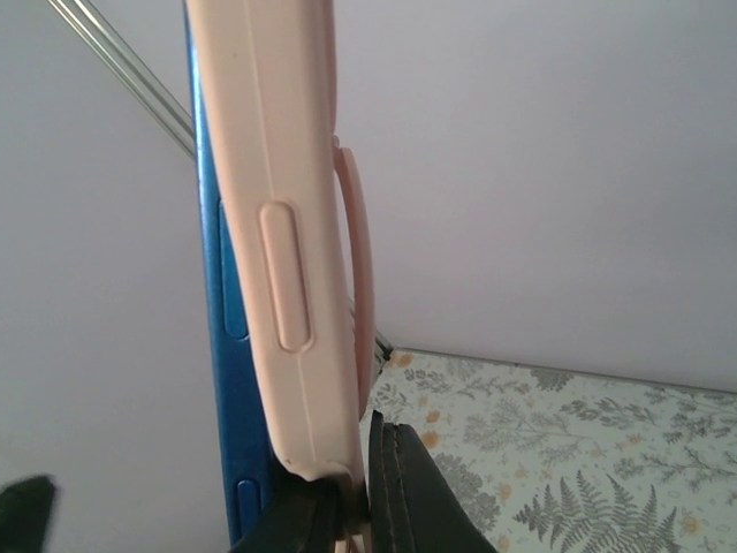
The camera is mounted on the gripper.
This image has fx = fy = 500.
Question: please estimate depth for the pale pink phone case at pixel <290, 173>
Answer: 49 mm

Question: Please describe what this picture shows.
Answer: A dark gripper holds a pale pink item that looks like a phone case, with a blue one beside it, in front of plain pale walls and a surface printed with ferns and other plants.

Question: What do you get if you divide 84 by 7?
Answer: It is 12.

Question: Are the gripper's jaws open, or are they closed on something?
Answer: The dark jaws look closed on the lower end of the pink and blue items.

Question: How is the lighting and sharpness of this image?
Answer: The light is soft and a bit dim, and the picture is somewhat soft and grainy but still easy to make out.

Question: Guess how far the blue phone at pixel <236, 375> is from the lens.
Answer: 64 mm

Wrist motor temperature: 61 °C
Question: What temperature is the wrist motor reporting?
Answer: The wrist motor is reporting 61 °C.

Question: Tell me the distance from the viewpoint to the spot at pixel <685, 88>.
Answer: 324 mm

